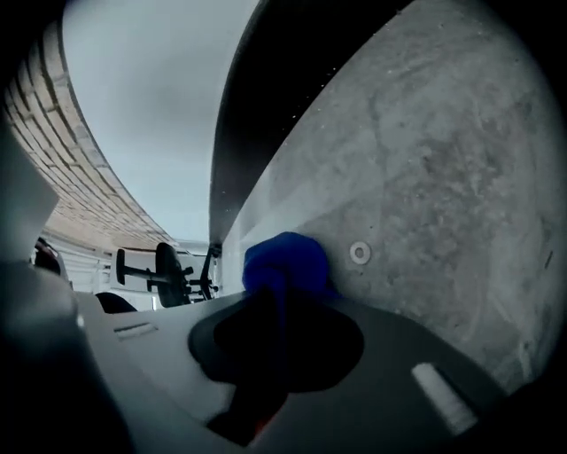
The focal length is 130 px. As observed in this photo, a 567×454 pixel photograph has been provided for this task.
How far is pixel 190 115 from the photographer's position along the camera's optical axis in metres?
0.123

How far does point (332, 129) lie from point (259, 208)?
0.188 meters

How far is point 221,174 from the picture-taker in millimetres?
236

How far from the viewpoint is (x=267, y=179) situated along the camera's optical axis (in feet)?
0.722

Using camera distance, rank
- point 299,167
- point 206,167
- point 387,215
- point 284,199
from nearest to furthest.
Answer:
1. point 387,215
2. point 299,167
3. point 284,199
4. point 206,167

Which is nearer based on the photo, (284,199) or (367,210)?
(367,210)

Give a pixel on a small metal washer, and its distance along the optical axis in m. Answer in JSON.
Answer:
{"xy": [361, 253], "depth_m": 0.075}

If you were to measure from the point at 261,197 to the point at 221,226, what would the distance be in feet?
1.261

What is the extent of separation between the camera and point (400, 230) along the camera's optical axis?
0.055 metres

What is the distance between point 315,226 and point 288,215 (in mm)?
51

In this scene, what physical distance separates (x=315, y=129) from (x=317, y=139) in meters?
0.013

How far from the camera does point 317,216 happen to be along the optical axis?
0.114m

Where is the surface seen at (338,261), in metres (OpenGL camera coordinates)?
(0.042, -0.028, -0.091)

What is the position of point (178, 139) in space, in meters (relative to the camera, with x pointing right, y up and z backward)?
(-0.160, 0.129, -0.156)

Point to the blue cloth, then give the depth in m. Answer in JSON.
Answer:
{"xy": [285, 263], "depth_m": 0.104}

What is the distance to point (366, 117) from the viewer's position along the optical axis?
2.71 inches

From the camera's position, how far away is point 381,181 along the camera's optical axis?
6.5 centimetres

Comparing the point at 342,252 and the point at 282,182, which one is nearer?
the point at 342,252

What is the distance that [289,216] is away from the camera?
15.7 cm
